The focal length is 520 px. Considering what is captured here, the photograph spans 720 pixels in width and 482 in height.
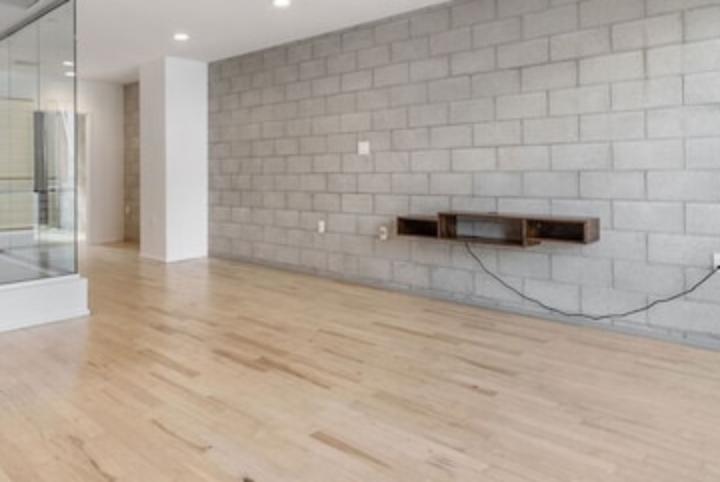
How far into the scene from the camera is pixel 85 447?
2.24m

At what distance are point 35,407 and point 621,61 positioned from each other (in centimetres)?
431

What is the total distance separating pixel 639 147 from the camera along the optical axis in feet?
12.9

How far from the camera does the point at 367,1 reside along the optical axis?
453cm

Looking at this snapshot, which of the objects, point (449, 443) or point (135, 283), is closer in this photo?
point (449, 443)

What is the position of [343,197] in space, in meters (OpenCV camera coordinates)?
(-0.21, -0.50, 5.68)

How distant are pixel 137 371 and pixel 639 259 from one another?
3450mm

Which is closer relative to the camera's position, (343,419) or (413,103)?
(343,419)

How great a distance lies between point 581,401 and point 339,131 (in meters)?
3.58

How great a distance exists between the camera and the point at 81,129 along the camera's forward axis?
7695 mm

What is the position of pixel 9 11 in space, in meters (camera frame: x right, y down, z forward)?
(-2.95, -1.93, 3.87)

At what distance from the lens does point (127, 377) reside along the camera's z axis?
9.79 feet

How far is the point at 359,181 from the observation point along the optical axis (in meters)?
5.52

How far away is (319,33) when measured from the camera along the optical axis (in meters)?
5.57

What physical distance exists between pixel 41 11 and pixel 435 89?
11.7 feet

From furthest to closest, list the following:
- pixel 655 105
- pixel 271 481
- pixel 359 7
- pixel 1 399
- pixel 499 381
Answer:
pixel 359 7
pixel 655 105
pixel 499 381
pixel 1 399
pixel 271 481

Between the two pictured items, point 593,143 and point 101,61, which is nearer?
point 593,143

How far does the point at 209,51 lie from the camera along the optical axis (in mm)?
6128

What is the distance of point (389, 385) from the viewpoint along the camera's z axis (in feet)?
10.1

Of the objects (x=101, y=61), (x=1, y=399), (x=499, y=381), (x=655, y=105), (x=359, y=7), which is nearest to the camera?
(x=1, y=399)

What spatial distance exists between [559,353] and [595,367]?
0.26 metres

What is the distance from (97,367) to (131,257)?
4.23m

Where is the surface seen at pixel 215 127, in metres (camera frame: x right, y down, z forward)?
(-2.00, -1.57, 6.84)
